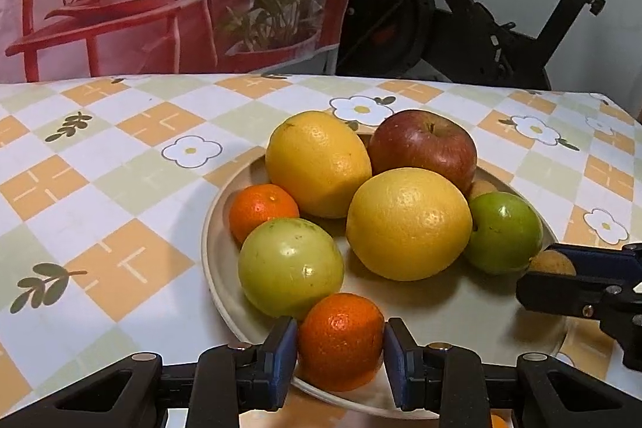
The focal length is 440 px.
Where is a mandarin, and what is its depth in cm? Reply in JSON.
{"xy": [341, 347], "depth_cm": 14.3}
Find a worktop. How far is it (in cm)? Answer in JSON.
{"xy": [56, 192], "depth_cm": 24.9}
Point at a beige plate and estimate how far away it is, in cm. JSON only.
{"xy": [216, 239], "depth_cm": 21.2}
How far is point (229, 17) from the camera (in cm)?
89.7
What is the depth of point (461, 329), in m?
0.210
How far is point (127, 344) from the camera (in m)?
0.182
